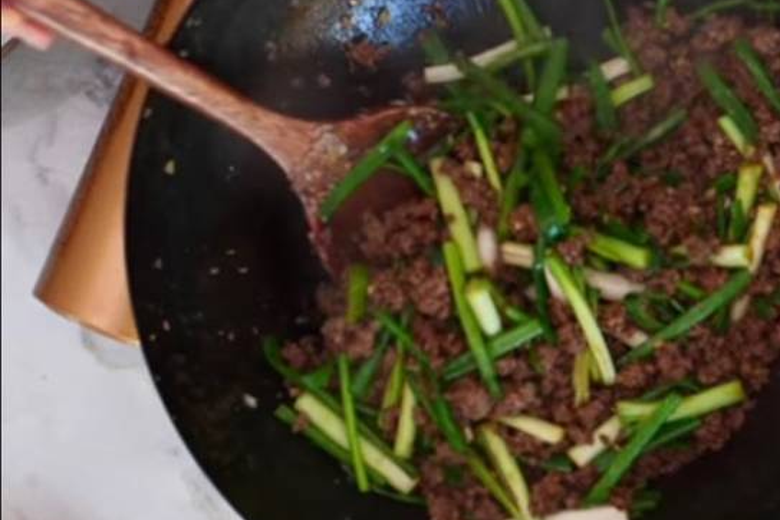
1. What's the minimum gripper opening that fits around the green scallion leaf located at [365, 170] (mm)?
7 millimeters
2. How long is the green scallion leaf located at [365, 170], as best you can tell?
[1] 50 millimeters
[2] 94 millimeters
[1] 50 millimeters
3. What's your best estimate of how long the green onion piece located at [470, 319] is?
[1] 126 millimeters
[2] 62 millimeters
[2] 62 millimeters
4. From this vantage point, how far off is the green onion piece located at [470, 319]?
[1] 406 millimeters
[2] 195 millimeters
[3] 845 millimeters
[3] 845 millimeters
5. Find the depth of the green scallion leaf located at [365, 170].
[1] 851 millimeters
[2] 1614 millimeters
[1] 851 millimeters
